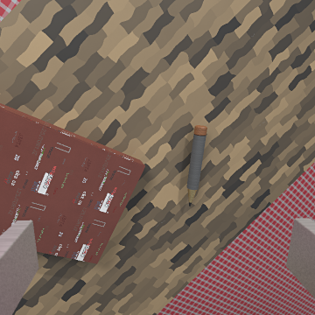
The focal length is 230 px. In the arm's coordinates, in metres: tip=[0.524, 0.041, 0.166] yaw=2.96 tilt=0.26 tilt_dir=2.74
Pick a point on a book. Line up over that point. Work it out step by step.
Book: at (16, 178)
Going straight down, the gripper lands at: (107, 145)
Error right in the picture ≈ -0.082 m
Error up in the picture ≈ -0.018 m
Picture right, in the arm's axes = (cos(yaw), sin(yaw)) = (cos(2.96), sin(2.96)) = (-0.984, 0.181)
Picture up, in the arm's axes = (-sin(yaw), cos(yaw)) = (-0.181, -0.984)
Move = error right · picture right + error up · picture up = -0.082 · (-0.984, 0.181) + (-0.018) · (-0.181, -0.984) = (0.084, 0.003) m
Goal = tip + move = (0.524, 0.041) + (0.084, 0.003) = (0.608, 0.044) m
Length of the move = √(0.084² + 0.003²) = 0.084 m
Lined up before moving (within 0.02 m)? 0.084 ≥ 0.02, so no
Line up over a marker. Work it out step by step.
Marker: at (196, 161)
Going straight down, the gripper lands at: (107, 145)
Error right in the picture ≈ 0.093 m
Error up in the picture ≈ -0.021 m
Picture right, in the arm's axes = (cos(yaw), sin(yaw)) = (cos(2.96), sin(2.96)) = (-0.984, 0.181)
Picture up, in the arm's axes = (-sin(yaw), cos(yaw)) = (-0.181, -0.984)
Move = error right · picture right + error up · picture up = 0.093 · (-0.984, 0.181) + (-0.021) · (-0.181, -0.984) = (-0.088, 0.037) m
Goal = tip + move = (0.524, 0.041) + (-0.088, 0.037) = (0.436, 0.078) m
Length of the move = √((-0.088)² + 0.037²) = 0.095 m
Lined up before moving (within 0.02 m)? 0.095 ≥ 0.02, so no
